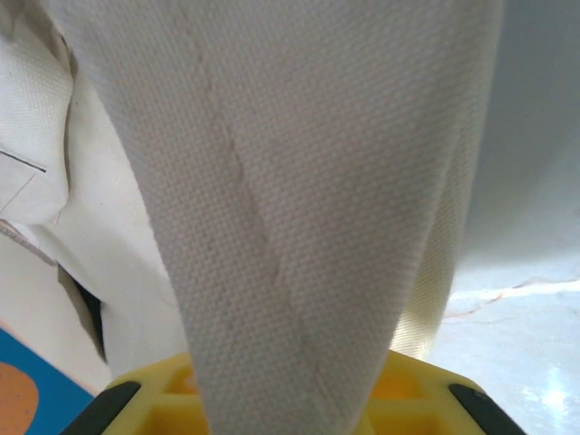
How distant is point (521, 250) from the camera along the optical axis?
0.235 feet

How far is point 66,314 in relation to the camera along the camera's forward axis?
63.2 cm

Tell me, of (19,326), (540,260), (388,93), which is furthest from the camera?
(19,326)

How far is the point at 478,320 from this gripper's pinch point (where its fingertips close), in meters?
0.050

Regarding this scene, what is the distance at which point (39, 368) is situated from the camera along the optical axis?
59.4cm

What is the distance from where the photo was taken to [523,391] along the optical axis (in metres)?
0.106

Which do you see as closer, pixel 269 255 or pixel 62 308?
pixel 269 255

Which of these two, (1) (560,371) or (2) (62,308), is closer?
(1) (560,371)

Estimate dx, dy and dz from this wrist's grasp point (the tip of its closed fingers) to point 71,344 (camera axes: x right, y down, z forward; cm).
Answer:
(-38.5, 19.4, 53.0)

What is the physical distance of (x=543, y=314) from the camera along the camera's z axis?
0.264 ft

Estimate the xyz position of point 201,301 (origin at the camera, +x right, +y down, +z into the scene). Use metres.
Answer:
(-0.012, 0.012, 0.050)

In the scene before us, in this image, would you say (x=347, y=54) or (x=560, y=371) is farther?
(x=560, y=371)

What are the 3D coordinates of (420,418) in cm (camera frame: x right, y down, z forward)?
(2.2, 3.3, 5.8)

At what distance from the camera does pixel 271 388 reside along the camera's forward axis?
0.161ft

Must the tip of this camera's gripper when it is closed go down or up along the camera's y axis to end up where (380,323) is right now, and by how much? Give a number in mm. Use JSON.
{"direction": "up", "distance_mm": 18}

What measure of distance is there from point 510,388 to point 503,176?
81mm

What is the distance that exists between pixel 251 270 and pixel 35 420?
29.19 inches

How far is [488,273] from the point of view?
0.081 metres

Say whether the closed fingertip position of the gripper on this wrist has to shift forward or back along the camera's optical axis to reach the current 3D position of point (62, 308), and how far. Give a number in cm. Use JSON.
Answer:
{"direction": "forward", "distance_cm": 53.7}

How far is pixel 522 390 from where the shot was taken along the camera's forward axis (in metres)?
0.106

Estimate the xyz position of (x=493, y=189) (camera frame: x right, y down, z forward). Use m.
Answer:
(0.039, -0.005, 0.066)

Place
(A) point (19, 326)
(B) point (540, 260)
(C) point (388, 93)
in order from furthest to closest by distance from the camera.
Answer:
1. (A) point (19, 326)
2. (B) point (540, 260)
3. (C) point (388, 93)

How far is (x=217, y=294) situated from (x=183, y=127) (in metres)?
0.024

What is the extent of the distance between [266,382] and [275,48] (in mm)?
47

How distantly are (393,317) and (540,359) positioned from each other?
0.067 metres

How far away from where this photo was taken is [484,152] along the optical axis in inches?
2.44

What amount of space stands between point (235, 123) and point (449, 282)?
62 mm
